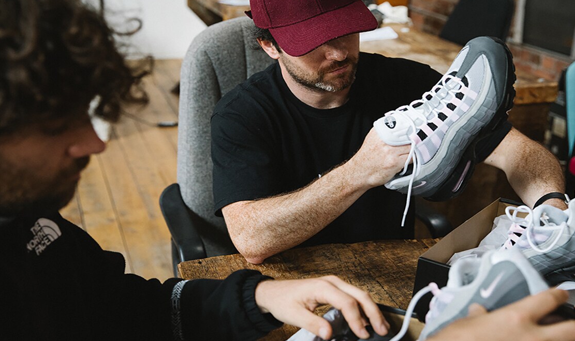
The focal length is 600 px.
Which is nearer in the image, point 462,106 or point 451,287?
point 451,287

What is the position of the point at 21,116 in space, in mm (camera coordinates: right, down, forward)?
(-272, -55, 616)

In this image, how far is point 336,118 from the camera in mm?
1339

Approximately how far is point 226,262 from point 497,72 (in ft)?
1.84

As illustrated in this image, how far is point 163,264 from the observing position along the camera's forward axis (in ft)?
7.78

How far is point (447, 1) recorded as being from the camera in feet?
15.2

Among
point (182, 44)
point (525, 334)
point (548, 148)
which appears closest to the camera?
point (525, 334)

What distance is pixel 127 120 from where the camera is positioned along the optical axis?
3.96 m

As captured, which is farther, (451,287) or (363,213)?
(363,213)

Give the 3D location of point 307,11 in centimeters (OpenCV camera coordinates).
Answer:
(4, -33, 125)

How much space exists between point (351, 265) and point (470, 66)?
0.39 m

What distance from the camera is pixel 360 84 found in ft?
4.54

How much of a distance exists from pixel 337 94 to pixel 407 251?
411mm

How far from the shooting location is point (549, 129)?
2647 mm

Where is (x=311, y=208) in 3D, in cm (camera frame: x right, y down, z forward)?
(5, 7, 112)

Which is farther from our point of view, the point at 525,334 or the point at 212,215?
the point at 212,215

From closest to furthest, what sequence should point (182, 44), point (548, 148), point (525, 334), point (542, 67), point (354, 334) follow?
point (525, 334)
point (354, 334)
point (548, 148)
point (542, 67)
point (182, 44)

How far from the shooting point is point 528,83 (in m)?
2.15

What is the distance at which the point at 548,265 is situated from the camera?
90 cm

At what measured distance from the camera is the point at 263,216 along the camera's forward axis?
1113mm

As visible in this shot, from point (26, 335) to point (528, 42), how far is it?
12.8ft

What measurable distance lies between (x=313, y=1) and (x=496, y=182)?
114cm

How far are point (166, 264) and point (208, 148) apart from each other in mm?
1087
